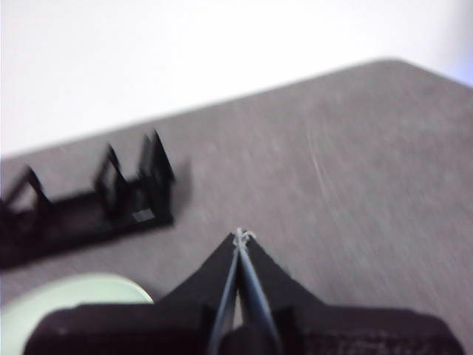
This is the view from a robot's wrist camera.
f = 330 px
From the current fingertip position, the green plate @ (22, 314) is reached by moving 8 inches to the left, 6 inches down and 6 inches forward.
